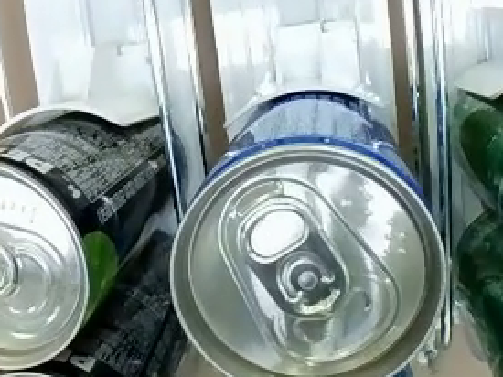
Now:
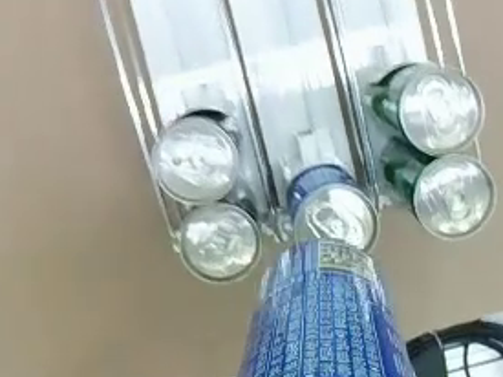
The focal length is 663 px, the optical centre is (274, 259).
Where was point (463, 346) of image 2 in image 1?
out of view
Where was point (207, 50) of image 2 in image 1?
out of view
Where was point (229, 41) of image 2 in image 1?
out of view
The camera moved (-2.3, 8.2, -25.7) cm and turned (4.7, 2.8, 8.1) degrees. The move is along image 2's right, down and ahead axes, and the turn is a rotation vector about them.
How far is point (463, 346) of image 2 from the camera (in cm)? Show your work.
Match in image 1: out of view, so can't triangulate
Depth ≈ 73.3 cm
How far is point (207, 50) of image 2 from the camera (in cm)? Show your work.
Match in image 1: out of view, so can't triangulate
Depth ≈ 48.7 cm
